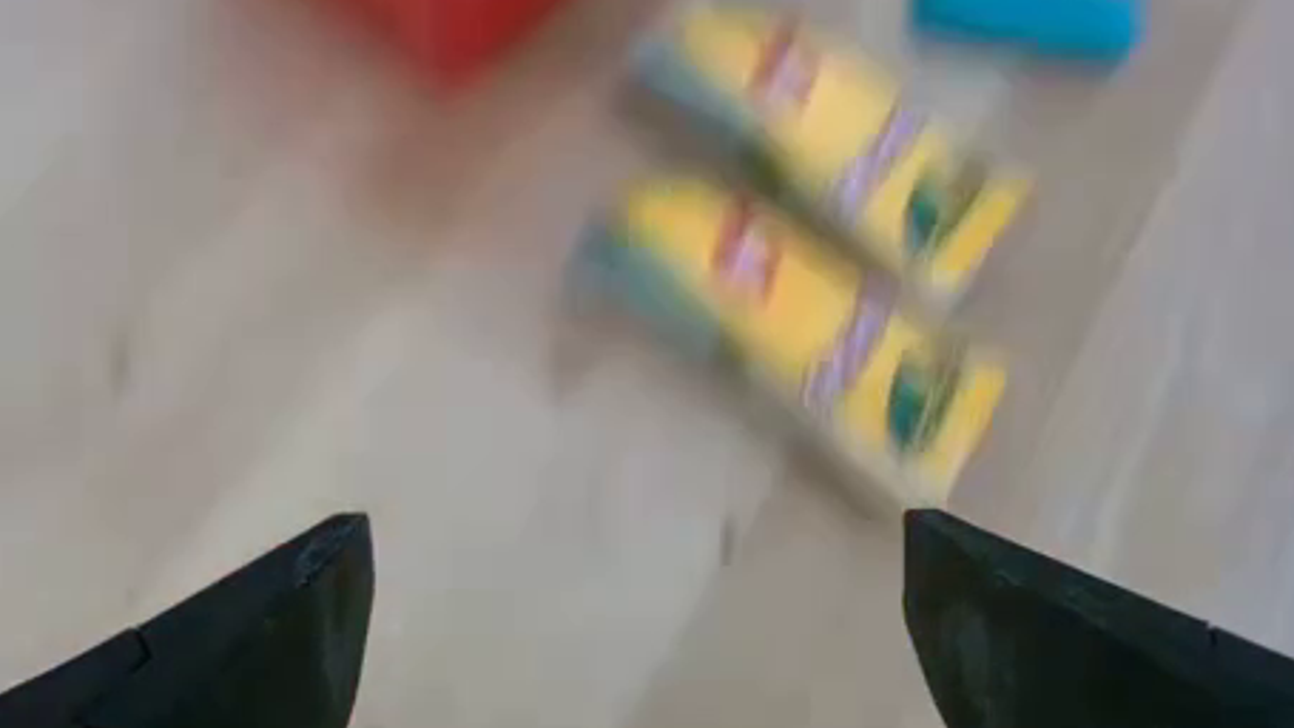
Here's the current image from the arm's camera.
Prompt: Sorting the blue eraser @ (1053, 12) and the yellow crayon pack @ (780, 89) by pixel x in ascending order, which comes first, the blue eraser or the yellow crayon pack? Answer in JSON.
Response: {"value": "the yellow crayon pack"}

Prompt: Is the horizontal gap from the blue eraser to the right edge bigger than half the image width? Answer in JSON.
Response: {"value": "no"}

